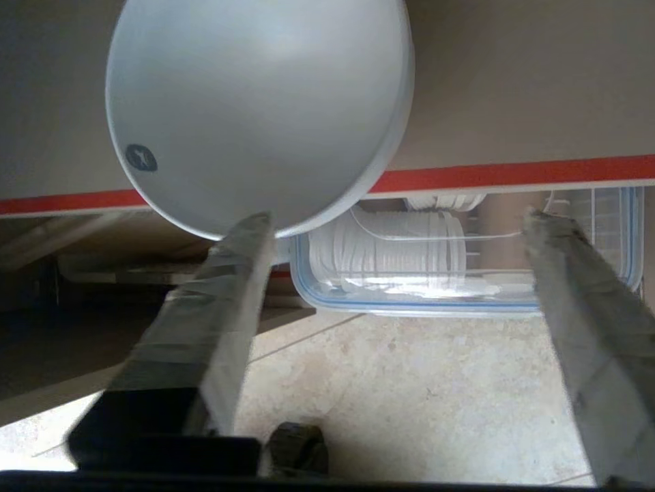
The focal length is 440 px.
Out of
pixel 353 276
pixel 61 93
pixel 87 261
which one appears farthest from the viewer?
pixel 87 261

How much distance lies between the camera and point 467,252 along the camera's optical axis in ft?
1.280

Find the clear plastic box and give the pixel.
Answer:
(460,273)

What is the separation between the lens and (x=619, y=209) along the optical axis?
32.6 centimetres

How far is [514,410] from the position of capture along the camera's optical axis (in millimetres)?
623

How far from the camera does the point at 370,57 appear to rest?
171 millimetres

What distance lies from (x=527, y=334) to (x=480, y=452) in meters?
0.191

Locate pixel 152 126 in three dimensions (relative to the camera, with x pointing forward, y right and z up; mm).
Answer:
(186, -71, 49)

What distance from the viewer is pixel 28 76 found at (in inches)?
11.19

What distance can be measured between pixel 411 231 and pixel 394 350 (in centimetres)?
34.1

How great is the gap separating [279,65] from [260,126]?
28 millimetres

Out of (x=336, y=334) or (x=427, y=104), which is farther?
(x=336, y=334)

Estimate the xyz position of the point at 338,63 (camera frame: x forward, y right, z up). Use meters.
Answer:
(0.187, 0.005, 0.077)

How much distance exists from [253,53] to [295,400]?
0.651 m

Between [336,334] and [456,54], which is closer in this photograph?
[456,54]

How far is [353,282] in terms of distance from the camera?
0.410 m

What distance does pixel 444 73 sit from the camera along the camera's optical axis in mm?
195

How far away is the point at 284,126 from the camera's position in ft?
0.666

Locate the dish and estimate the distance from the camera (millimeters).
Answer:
(256, 116), 203 millimeters
